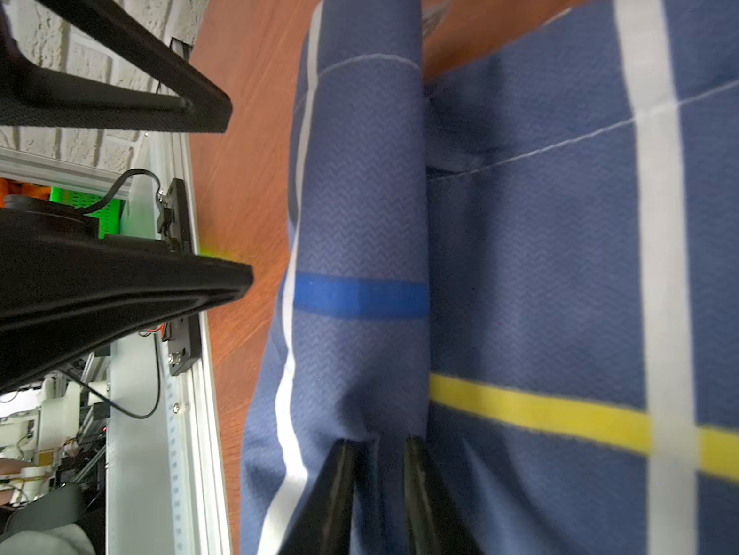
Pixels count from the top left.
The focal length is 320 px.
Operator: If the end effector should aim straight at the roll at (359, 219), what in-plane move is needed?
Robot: 0.8 cm left; 6.2 cm up
